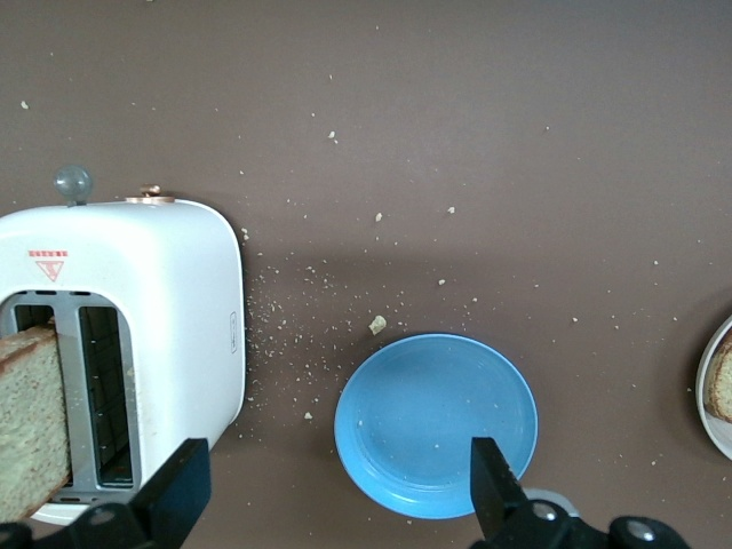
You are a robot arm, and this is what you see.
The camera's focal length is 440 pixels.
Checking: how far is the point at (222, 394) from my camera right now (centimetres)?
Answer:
37.7 centimetres
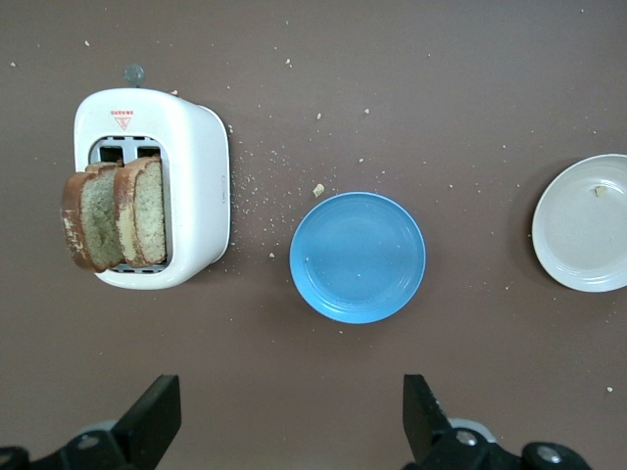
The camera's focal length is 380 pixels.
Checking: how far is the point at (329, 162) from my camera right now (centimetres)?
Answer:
55.2 centimetres
